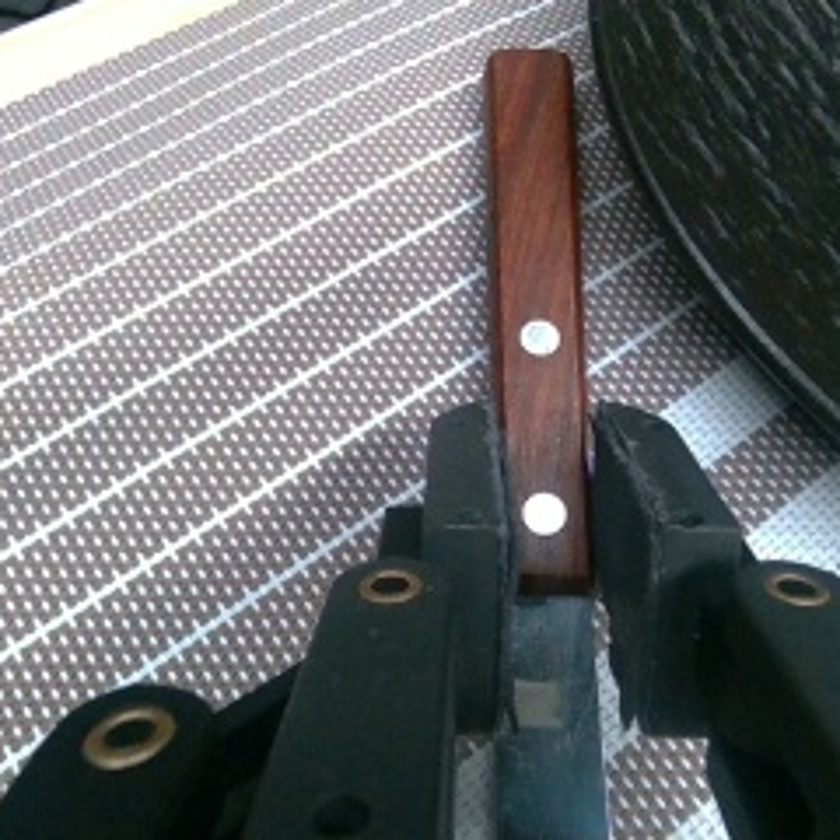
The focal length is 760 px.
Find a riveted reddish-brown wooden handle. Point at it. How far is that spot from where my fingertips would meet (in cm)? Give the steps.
Where the fingertips would meet: pixel (544, 470), depth: about 11.4 cm
Riveted reddish-brown wooden handle: pixel (526, 75), depth: about 12.6 cm
Forward = object depth - fingertip depth = 12.6 - 11.4 = 1.2 cm
Right of the fingertips: about -0.2 cm
Down from the fingertips: about -6.5 cm
Distance = sqrt(forward^2 + right^2 + down^2) = sqrt(1.2^2 + (-0.2)^2 + (-6.5)^2) = 6.6 cm
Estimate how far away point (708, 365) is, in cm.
12.4
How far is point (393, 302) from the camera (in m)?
0.13
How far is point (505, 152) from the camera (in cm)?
11.7
